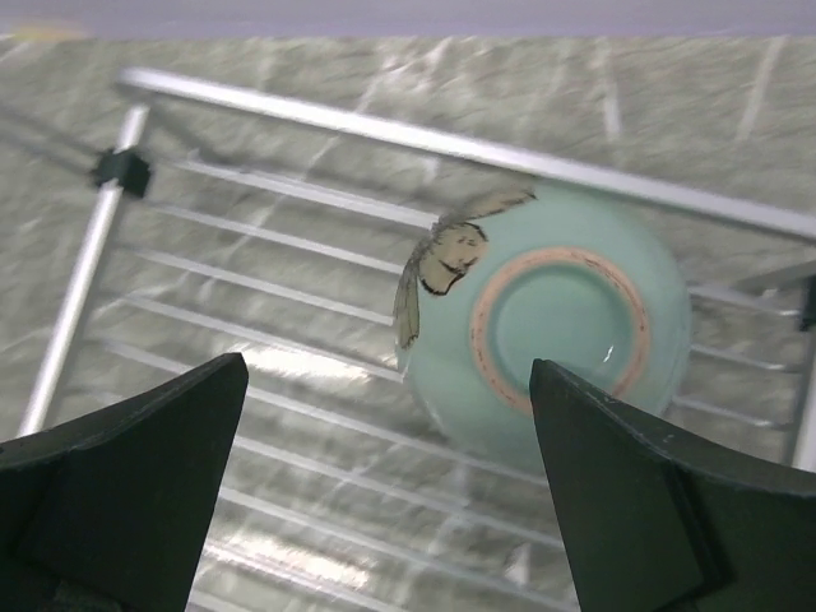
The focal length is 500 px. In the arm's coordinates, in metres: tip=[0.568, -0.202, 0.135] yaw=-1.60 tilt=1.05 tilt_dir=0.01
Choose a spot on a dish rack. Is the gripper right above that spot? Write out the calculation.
Dish rack: pixel (435, 528)
Spot straight below the gripper: (410, 378)
Error right in the image ≈ 0.012 m
Error up in the image ≈ -0.076 m
Image right, in the arm's axes = (cos(yaw), sin(yaw)) = (cos(-1.60), sin(-1.60)) = (-0.029, -1.000)
Image up, in the arm's axes = (-sin(yaw), cos(yaw)) = (1.000, -0.029)
Move = error right × image right + error up × image up = 0.012 × (-0.029, -1.000) + (-0.076) × (1.000, -0.029) = (-0.076, -0.010) m
Goal = tip + move = (0.568, -0.202) + (-0.076, -0.010) = (0.492, -0.212) m
Distance to move = √((-0.076)² + (-0.010)²) = 0.077 m
Lined up (within 0.02 m)? 0.077 ≥ 0.02, so no
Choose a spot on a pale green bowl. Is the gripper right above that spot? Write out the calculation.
Pale green bowl: pixel (548, 273)
Spot straight below the gripper: (410, 378)
Error right in the image ≈ 0.048 m
Error up in the image ≈ 0.028 m
Image right, in the arm's axes = (cos(yaw), sin(yaw)) = (cos(-1.60), sin(-1.60)) = (-0.029, -1.000)
Image up, in the arm's axes = (-sin(yaw), cos(yaw)) = (1.000, -0.029)
Move = error right × image right + error up × image up = 0.048 × (-0.029, -1.000) + 0.028 × (1.000, -0.029) = (0.027, -0.049) m
Goal = tip + move = (0.568, -0.202) + (0.027, -0.049) = (0.595, -0.251) m
Distance to move = √(0.027² + (-0.049)²) = 0.056 m
Lined up (within 0.02 m)? 0.056 ≥ 0.02, so no
